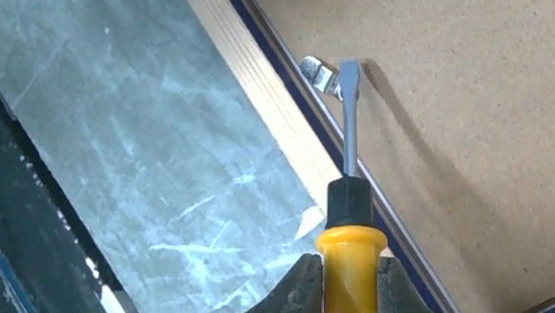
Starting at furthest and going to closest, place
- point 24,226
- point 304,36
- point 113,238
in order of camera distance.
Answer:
point 24,226 → point 113,238 → point 304,36

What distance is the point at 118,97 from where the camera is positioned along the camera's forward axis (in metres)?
0.272

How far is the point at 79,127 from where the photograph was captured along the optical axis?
29.0 centimetres

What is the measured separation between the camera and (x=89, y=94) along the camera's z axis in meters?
0.283

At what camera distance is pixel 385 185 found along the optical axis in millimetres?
191

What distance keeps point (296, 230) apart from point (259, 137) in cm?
3.9

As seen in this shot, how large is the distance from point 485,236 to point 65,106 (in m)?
0.209

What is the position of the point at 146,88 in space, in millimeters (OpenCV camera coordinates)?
(-54, -29, 261)

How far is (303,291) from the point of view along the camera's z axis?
113 millimetres

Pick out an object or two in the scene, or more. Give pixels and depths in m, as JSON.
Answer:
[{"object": "clip", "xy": [325, 77], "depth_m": 0.197}]

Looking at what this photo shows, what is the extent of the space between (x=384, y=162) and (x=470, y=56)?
45 millimetres

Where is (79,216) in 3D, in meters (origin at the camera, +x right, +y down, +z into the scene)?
(-0.096, 0.030, 0.301)

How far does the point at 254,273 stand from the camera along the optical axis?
0.242m

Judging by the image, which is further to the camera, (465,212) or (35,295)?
(35,295)

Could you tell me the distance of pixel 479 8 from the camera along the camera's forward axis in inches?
6.46

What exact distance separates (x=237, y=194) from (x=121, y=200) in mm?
69

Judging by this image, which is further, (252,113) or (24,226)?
(24,226)

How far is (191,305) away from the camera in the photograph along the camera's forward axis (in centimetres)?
26.6
